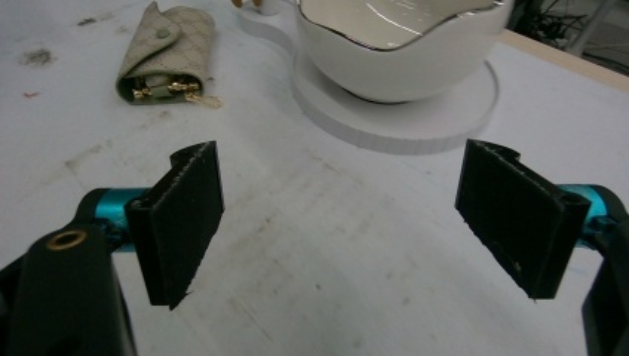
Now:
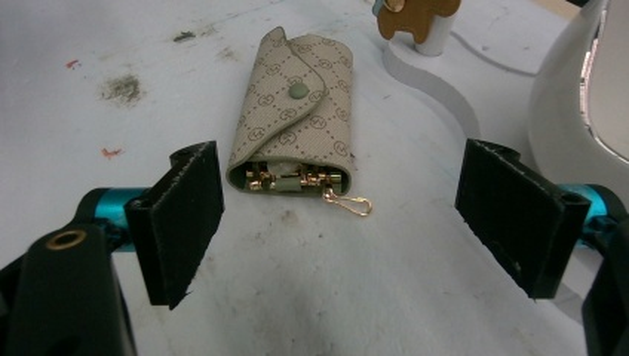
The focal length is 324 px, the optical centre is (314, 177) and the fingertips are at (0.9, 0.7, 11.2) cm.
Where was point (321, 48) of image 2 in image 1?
[185, 13]
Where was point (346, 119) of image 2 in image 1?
[201, 52]
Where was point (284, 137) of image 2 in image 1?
[153, 60]
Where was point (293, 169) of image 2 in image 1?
[163, 80]
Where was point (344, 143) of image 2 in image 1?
[197, 63]
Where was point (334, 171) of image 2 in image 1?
[192, 81]
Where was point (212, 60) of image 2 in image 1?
[110, 34]
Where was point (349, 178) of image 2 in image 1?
[202, 83]
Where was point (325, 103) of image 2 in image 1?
[183, 40]
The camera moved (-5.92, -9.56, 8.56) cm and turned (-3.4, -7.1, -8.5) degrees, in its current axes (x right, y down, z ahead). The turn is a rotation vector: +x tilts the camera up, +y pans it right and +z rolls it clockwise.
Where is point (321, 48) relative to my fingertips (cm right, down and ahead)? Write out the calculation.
Same point in image 1: (185, 13)
Lens distortion: small
Corrected for the turn = (185, 13) rotated by (3.4, 7.1, 8.5) degrees = (252, -20)
Parallax in x = 252 - 321 = -69 px
Pixels from centre = 252 - 314 = -62 px
Depth = (focal length * move right - pixels from centre * move ahead) / parallax = (324 * (-5.92) - (-62) * 8.56) / (-69) = (-1918.08 - (-530.72)) / (-69) = -1387.36 / (-69) = 20.1 cm
Right of the camera = (x - centre x) * depth / focal length = (321 - 314) * 20.1 / 324 = 0.4 cm
Down from the camera = (y - centre y) * depth / focal length = (48 - 177) * 20.1 / 324 = -8.0 cm
From the fingertips = (right, down, depth) - fingertips = (0.4, -8.0, 20.1) - (0.9, 0.7, 11.2) = (-0.5, -8.7, 8.9) cm
Between the fingers? no
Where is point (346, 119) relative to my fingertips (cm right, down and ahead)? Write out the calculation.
Same point in image 1: (201, 52)
Lens distortion: small
Corrected for the turn = (201, 52) rotated by (3.4, 7.1, 8.5) degrees = (263, 21)
Parallax in y = 21 - 119 = -98 px
Pixels from centre = 21 - 177 = -156 px
Depth = (focal length * move down - pixels from centre * move ahead) / parallax = (324 * (-9.56) - (-156) * 8.56) / (-98) = (-3097.44 - (-1335.36)) / (-98) = -1762.08 / (-98) = 18.0 cm
Right of the camera = (x - centre x) * depth / focal length = (346 - 314) * 18.0 / 324 = 1.8 cm
Down from the camera = (y - centre y) * depth / focal length = (119 - 177) * 18.0 / 324 = -3.2 cm
From the fingertips = (right, down, depth) - fingertips = (1.8, -3.2, 18.0) - (0.9, 0.7, 11.2) = (0.9, -3.9, 6.8) cm
Between the fingers? no
